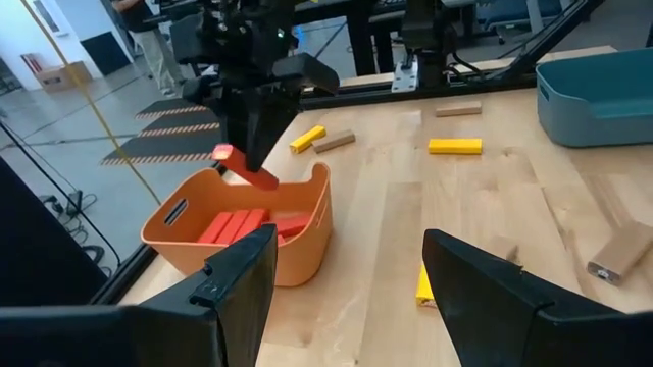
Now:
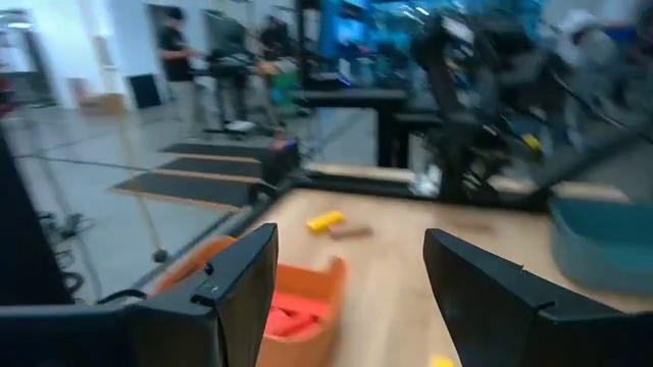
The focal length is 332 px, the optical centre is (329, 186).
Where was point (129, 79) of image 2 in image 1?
[84, 42]
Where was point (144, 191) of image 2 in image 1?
[135, 157]
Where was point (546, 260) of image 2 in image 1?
[535, 133]
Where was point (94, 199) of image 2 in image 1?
[89, 174]
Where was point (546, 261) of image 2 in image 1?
[535, 134]
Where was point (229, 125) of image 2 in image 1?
[204, 72]
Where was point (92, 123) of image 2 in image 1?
[63, 100]
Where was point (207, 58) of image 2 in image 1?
[160, 1]
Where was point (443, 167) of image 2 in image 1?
[420, 58]
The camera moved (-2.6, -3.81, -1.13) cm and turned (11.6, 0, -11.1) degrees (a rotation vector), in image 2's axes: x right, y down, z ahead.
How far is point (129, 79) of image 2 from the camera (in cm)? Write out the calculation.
Same point in image 1: (84, 42)
Lens distortion: small
Without the rotation = (84, 42) rotated by (-11.6, 0, 11.1) degrees = (126, 76)
Disparity in x = 126 − 129 = -3 px, too small to triangulate
Depth ≈ 545.0 cm
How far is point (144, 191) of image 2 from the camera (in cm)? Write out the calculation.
Same point in image 1: (135, 157)
Lens distortion: small
Without the rotation = (135, 157) rotated by (-11.6, 0, 11.1) degrees = (139, 187)
Disparity in x = 139 − 144 = -5 px, too small to triangulate
Depth ≈ 298.1 cm
